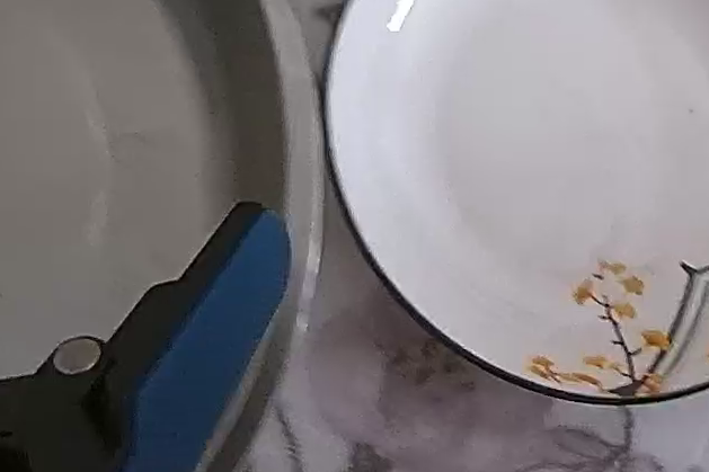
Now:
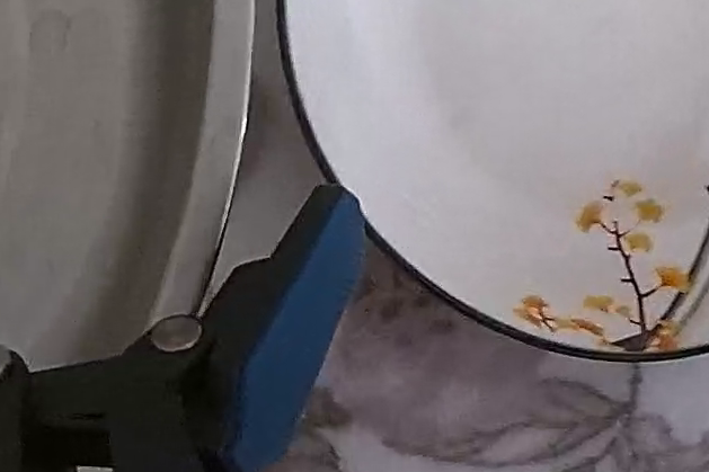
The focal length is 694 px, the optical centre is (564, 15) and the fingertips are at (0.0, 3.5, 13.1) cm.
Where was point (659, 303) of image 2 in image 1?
[645, 359]
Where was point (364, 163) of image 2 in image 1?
[401, 256]
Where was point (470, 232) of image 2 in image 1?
[487, 307]
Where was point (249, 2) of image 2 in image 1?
[314, 135]
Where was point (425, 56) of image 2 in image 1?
[443, 166]
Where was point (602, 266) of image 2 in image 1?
[596, 331]
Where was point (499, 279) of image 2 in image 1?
[512, 344]
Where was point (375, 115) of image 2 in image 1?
[406, 216]
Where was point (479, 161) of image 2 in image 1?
[491, 250]
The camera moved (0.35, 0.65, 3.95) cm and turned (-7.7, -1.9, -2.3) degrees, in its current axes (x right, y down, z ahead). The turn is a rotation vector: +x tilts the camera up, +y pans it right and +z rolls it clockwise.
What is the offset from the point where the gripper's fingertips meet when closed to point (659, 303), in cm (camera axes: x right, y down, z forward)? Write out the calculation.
Same point in image 1: (645, 359)
Lens distortion: too large to triangulate
Depth: about 16.3 cm
Right of the camera: about 2.4 cm
Down from the camera: about 7.3 cm
From the fingertips = (right, down, depth) - fingertips = (2.4, 7.3, 16.3) - (0.0, 3.5, 13.1) = (2.4, 3.8, 3.2) cm
Would closing now pinch that exact spot? no
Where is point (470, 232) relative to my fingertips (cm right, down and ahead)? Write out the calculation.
Same point in image 1: (487, 307)
Lens distortion: too large to triangulate
Depth: about 16.0 cm
Right of the camera: about -2.3 cm
Down from the camera: about 5.2 cm
From the fingertips = (right, down, depth) - fingertips = (-2.3, 5.2, 16.0) - (0.0, 3.5, 13.1) = (-2.3, 1.7, 2.9) cm
Would closing now pinch that exact spot? no
